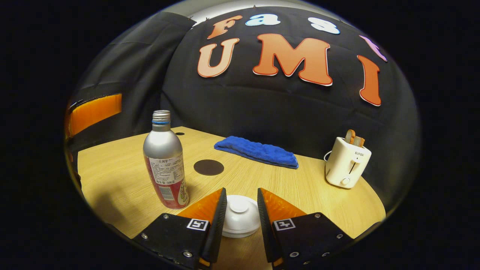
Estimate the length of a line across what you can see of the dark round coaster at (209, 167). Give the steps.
Real span ≈ 9.8 cm
Endpoints: (193, 167), (224, 167)
Apparent span = 224 − 193 = 31 px
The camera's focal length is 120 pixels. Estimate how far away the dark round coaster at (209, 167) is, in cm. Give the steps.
Distance from the camera = focal length × real span / apparent span = 120 × 9.8 / 31 = 37.9 cm
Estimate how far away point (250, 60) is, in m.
0.50
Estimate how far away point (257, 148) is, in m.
0.53
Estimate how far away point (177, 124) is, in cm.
85.1
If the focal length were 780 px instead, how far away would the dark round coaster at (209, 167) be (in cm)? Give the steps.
Distance from the camera = focal length × real span / apparent span = 780 × 9.8 / 31 = 246.6 cm
